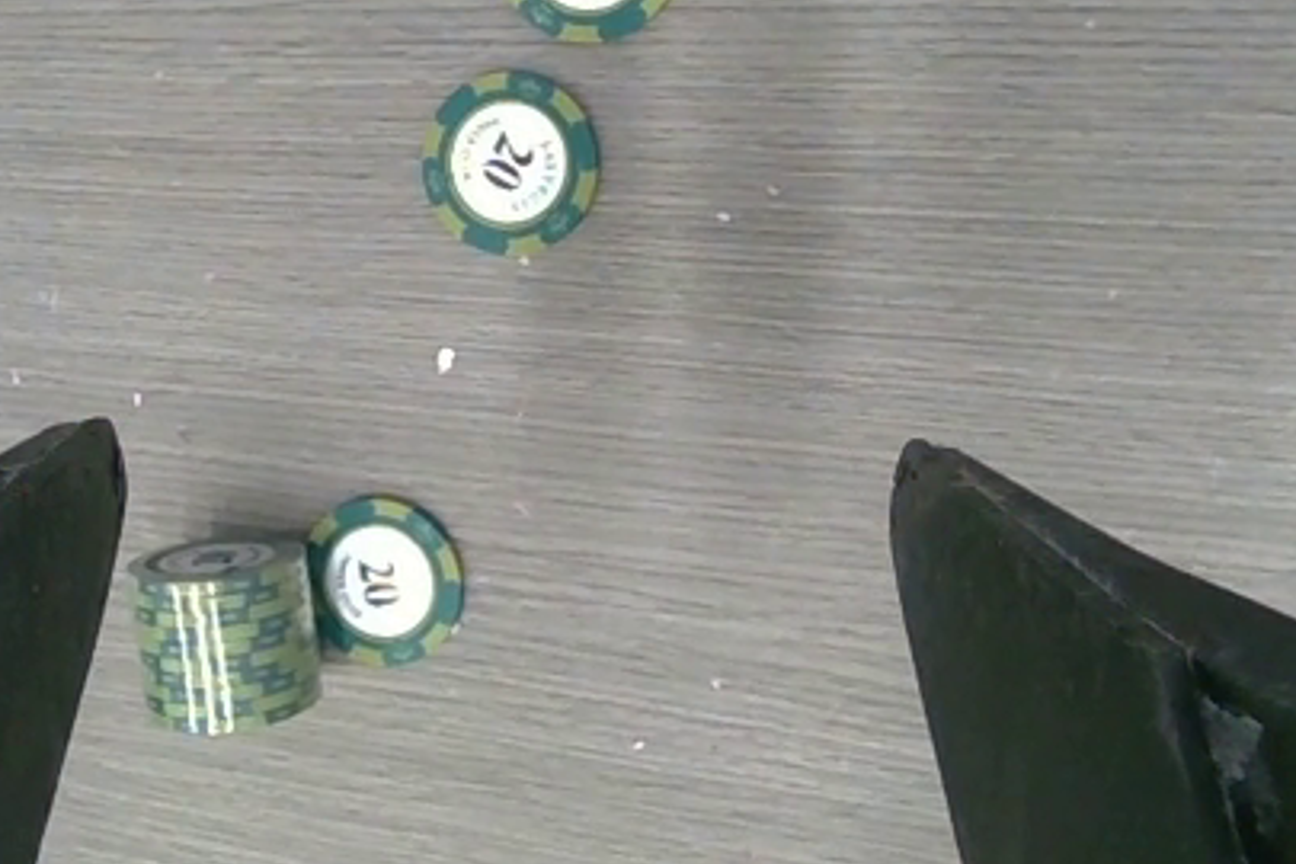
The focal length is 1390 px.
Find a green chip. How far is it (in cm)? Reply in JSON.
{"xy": [510, 152], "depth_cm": 30.3}
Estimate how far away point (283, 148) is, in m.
0.321
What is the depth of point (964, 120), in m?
0.279
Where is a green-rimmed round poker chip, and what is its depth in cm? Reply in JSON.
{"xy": [388, 574], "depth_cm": 32.1}
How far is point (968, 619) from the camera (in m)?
0.125
